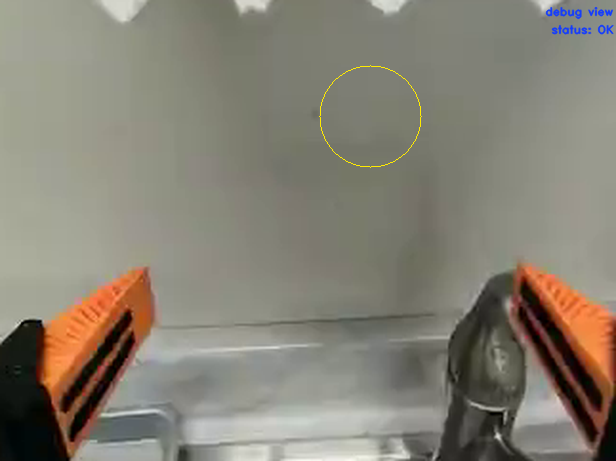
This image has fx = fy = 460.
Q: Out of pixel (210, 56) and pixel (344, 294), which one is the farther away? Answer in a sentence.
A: Pixel (344, 294) is the farther one.
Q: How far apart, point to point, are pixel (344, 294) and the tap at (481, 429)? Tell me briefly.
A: Just about 14.8 centimeters.
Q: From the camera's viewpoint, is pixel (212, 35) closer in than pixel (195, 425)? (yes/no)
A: yes
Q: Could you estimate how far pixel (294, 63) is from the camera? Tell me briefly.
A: About 27.5 centimeters.
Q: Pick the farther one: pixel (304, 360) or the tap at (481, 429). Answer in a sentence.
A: Pixel (304, 360) is the farther one.
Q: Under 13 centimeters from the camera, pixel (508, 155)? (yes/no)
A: no
